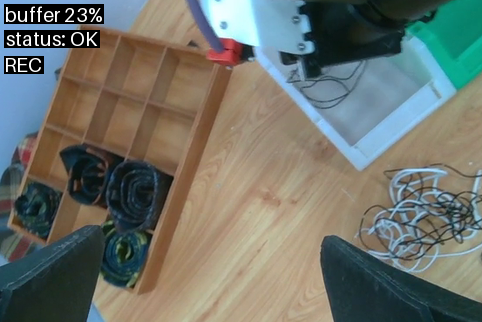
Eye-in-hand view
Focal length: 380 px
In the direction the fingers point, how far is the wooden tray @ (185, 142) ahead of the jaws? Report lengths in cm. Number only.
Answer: 32.7
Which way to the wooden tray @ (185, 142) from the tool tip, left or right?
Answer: left
